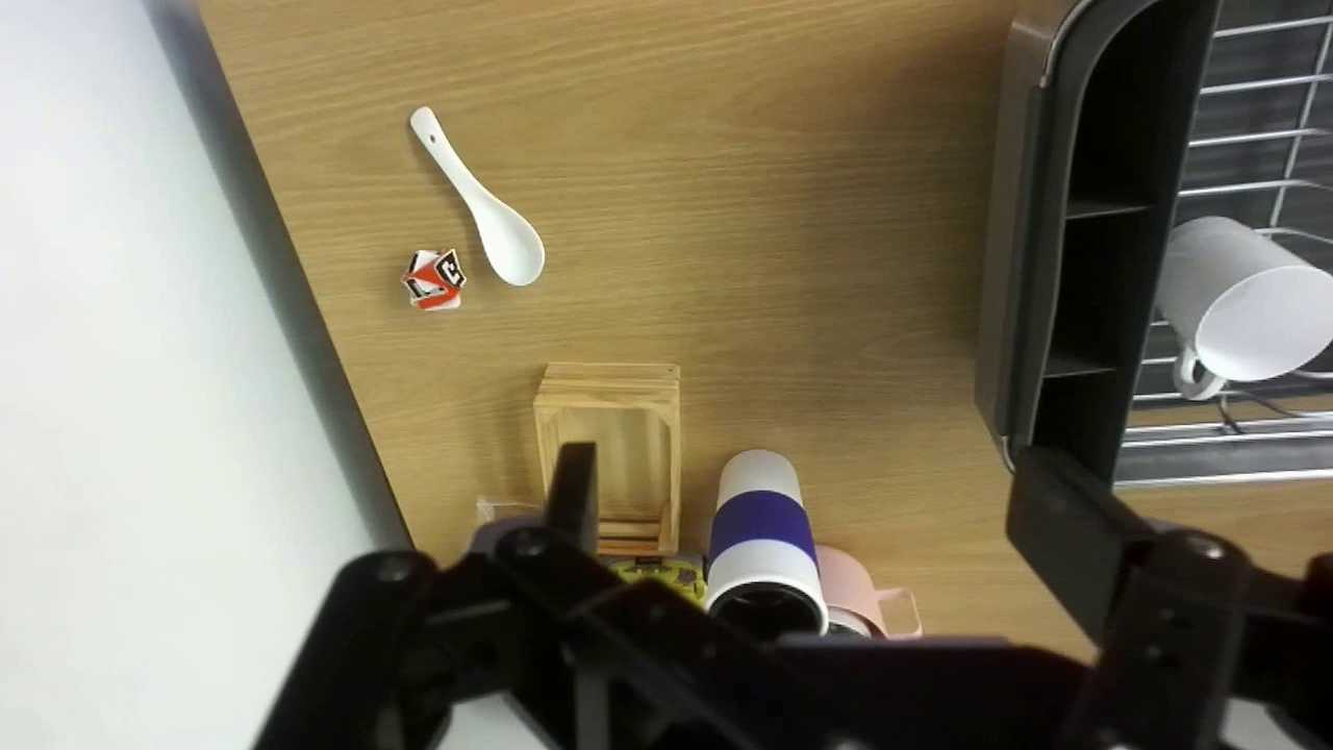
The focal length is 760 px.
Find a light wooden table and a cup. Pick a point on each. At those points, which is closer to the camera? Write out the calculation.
Light wooden table: at (780, 209), depth ~ 55.5 cm
Cup: at (1250, 302), depth ~ 42.5 cm
Comparison: 42.5 < 55.5
Answer: cup
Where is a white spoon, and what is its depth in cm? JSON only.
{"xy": [485, 209], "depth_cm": 55.0}
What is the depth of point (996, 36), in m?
0.485
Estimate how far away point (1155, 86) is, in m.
0.369
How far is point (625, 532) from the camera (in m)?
0.697
